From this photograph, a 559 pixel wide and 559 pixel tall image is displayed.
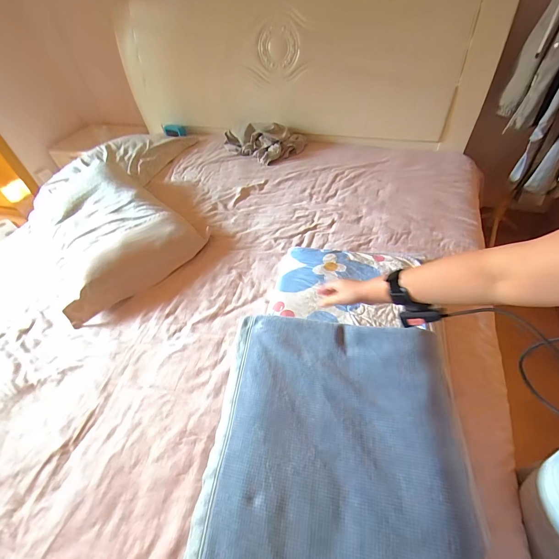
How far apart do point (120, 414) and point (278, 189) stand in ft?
3.198

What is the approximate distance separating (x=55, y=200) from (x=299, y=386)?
122.2cm

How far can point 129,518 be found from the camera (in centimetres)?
57.0

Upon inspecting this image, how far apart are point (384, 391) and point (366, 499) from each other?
18.2 centimetres

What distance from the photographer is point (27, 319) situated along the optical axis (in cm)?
90.7

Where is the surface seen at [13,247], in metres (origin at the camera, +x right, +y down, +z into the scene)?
(-0.981, -0.119, 1.110)

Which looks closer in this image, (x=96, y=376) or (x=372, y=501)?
(x=372, y=501)

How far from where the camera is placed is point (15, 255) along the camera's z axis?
1074mm

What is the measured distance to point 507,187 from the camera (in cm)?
135.9

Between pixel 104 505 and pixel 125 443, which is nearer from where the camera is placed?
pixel 104 505

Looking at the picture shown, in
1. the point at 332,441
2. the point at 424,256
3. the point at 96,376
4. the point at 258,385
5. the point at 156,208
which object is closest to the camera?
the point at 332,441

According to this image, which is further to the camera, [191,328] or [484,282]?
[191,328]

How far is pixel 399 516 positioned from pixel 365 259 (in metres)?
0.617

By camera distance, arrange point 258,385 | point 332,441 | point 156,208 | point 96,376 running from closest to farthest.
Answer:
point 332,441
point 258,385
point 96,376
point 156,208

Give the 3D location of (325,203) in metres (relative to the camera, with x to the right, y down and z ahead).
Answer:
(0.178, -0.296, 1.166)

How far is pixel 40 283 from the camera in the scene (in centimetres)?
98.2

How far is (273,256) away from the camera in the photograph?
1009 millimetres

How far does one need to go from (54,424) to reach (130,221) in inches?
25.13

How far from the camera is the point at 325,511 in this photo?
0.483 meters

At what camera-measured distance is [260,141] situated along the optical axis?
144.6 cm

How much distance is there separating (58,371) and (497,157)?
68.25 inches

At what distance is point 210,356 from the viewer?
0.784 metres

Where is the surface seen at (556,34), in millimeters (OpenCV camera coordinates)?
(920, -816, 1001)
